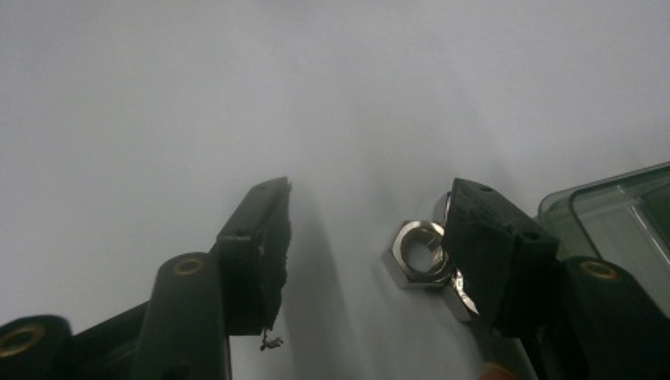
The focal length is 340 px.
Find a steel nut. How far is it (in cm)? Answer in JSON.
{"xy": [417, 241], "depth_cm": 12.3}
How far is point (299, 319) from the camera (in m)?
0.112
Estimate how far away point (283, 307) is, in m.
0.113
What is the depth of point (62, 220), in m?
0.120
